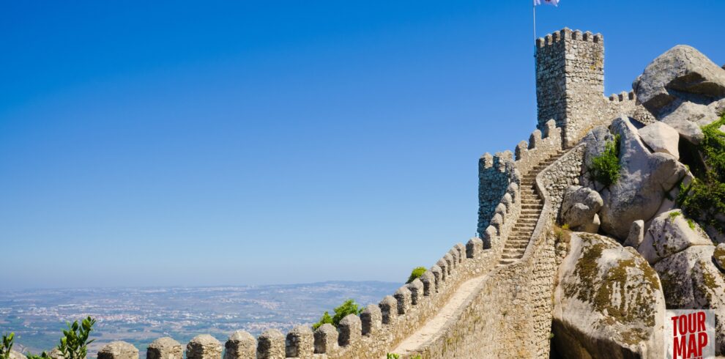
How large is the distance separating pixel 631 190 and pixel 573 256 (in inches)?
124

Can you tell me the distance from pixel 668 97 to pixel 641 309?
394 inches

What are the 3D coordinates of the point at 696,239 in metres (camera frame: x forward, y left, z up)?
(20.97, -10.08, -1.80)

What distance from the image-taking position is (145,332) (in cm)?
4519

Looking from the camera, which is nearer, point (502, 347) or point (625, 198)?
point (502, 347)

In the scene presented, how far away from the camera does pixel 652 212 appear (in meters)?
22.7

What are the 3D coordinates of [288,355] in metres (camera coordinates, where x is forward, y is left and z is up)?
(11.43, 1.22, -2.89)

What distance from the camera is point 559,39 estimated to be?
27641mm

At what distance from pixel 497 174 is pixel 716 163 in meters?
7.05

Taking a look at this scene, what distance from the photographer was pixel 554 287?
21.6 meters

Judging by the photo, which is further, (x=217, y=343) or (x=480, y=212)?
(x=480, y=212)

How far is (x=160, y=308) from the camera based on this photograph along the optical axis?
3051 inches

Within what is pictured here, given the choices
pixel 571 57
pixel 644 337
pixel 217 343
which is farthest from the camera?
pixel 571 57

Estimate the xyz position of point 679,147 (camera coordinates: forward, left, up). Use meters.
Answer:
(23.94, -10.90, 1.10)

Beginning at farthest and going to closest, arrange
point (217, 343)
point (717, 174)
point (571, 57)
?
point (571, 57)
point (717, 174)
point (217, 343)

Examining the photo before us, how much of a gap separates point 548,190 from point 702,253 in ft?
17.4

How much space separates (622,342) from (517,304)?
9.68 ft

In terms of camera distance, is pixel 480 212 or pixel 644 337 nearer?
pixel 644 337

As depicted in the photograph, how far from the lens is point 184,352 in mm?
10383

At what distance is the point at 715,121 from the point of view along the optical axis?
23938 mm

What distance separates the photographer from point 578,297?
20.7 m

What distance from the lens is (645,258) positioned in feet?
69.8

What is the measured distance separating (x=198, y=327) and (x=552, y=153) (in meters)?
36.2
